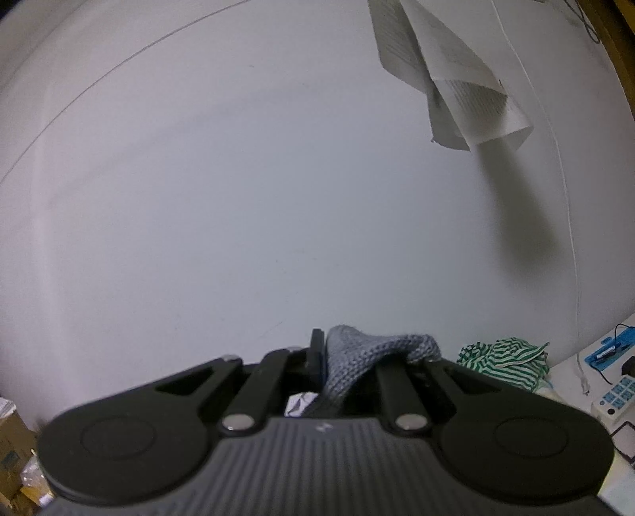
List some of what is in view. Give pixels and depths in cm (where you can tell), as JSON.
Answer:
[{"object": "pale wall", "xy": [238, 199], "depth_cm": 64.0}, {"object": "grey knitted garment", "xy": [369, 357]}, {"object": "crumpled green-and-white striped cloth", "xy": [504, 361], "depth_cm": 57.1}, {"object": "white worktop", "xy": [572, 369]}, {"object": "white folded paper sheets", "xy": [449, 68]}, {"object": "small pale emblem", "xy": [320, 428], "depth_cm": 5.8}]

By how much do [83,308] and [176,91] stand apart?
69.8 cm

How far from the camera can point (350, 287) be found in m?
0.672

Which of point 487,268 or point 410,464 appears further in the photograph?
point 487,268

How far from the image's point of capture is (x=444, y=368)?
0.277 feet

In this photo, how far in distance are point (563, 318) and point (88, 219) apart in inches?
56.91

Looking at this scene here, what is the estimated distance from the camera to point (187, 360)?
70.2 cm

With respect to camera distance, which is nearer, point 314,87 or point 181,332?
point 314,87

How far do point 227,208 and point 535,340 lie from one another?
90.8 cm

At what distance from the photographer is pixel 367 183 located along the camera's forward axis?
2.084ft

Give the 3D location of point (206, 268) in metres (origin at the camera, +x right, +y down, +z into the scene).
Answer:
(-0.288, 0.008, 0.665)

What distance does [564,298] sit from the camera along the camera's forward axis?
2.183ft

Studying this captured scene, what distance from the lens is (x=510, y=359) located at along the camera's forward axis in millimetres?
567

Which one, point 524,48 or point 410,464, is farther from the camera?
point 524,48

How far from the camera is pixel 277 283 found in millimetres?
671

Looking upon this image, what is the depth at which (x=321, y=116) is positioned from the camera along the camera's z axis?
60.9 cm

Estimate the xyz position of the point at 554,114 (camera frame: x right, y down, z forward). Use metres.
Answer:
(0.662, -0.436, 0.583)

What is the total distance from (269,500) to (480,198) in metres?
0.739
